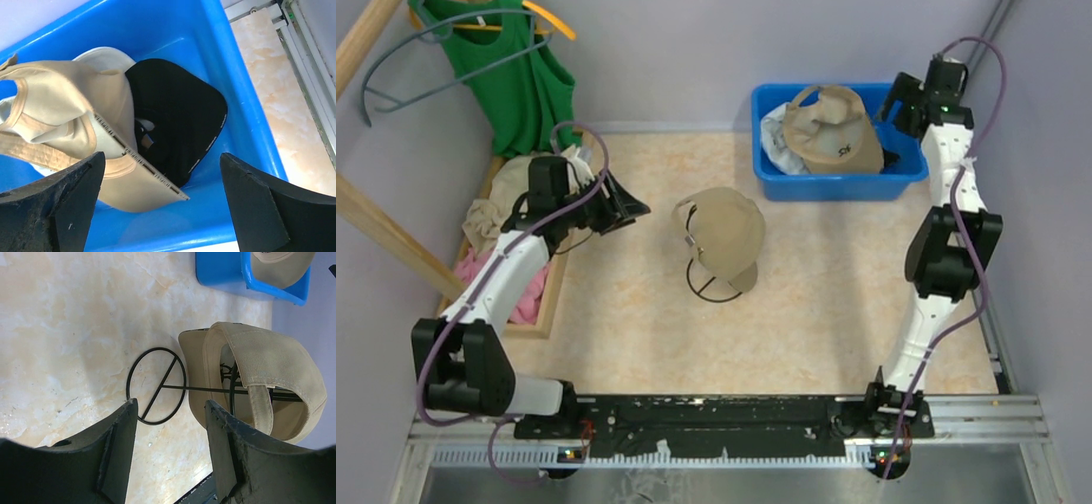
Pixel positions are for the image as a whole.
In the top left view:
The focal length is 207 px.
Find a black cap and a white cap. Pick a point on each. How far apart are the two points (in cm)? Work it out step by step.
Black cap: pixel (178, 120), depth ≈ 29.3 cm
White cap: pixel (105, 55), depth ≈ 30.3 cm
Gap across the image ≈ 14.5 cm
Depth gap = 30.3 - 29.3 = 1.0 cm
Total distance = √(gap across the image² + depth gap²) = √(14.5² + 1.0²) = 14.5 cm
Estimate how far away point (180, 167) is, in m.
0.268
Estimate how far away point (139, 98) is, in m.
0.323
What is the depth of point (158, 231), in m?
0.235
